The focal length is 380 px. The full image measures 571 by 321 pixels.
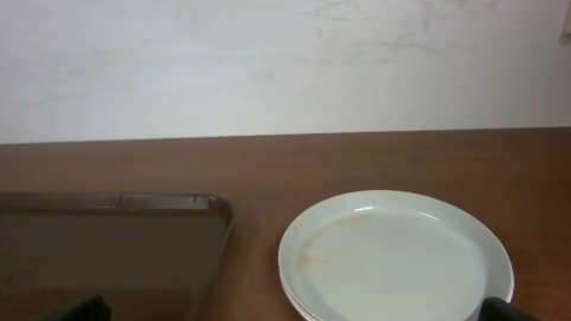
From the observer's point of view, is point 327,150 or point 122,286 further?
point 327,150

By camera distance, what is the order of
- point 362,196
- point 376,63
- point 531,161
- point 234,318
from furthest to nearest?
point 376,63 → point 531,161 → point 362,196 → point 234,318

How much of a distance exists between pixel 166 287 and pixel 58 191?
0.27 metres

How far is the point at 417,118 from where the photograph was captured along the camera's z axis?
60.2 centimetres

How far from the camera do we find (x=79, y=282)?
352 millimetres

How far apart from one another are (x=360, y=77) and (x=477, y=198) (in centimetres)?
25.0

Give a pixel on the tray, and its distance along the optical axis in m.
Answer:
(57,257), 0.386 m

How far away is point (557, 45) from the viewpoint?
535 mm

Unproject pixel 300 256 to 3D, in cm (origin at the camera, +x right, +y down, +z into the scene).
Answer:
(1.4, 8.7, 34.3)

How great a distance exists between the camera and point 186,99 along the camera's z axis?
2.039 feet

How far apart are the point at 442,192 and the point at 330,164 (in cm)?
15.2

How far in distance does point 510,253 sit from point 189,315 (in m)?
0.29

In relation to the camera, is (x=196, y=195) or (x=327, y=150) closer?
(x=196, y=195)

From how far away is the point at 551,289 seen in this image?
303 mm

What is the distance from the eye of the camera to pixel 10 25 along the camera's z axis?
0.59 metres

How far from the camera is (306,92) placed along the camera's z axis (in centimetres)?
59.9

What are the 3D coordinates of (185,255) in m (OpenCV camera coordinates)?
(-0.098, 0.094, 0.376)

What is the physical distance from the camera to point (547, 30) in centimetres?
52.8
